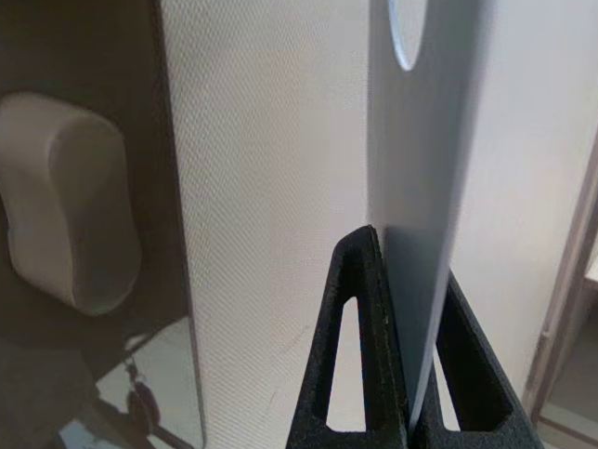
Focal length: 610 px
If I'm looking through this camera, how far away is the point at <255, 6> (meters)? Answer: 0.187
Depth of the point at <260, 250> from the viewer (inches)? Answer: 9.0
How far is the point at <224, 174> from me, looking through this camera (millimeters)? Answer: 197
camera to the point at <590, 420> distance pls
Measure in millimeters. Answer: 1206
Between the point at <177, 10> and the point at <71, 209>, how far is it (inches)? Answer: 2.7
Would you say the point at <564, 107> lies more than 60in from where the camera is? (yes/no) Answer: No
